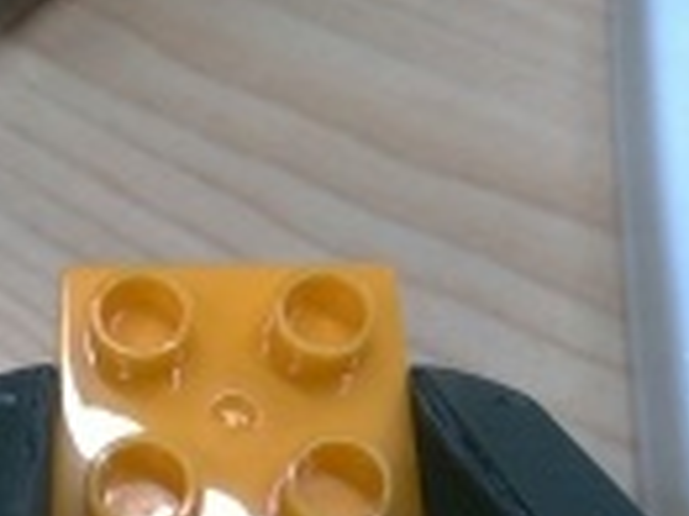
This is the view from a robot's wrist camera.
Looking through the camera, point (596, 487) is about 8.3 centimeters away.
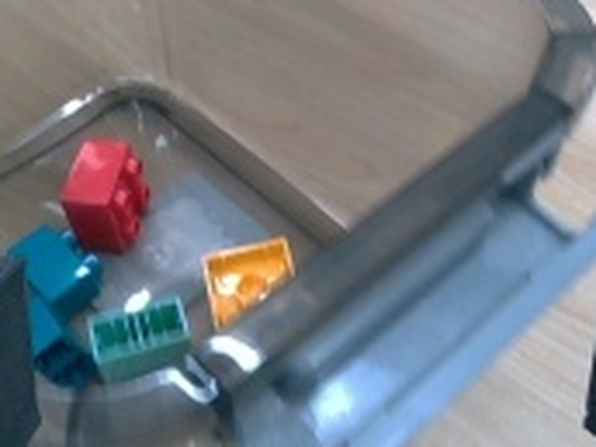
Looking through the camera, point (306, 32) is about 27.0 centimeters away.
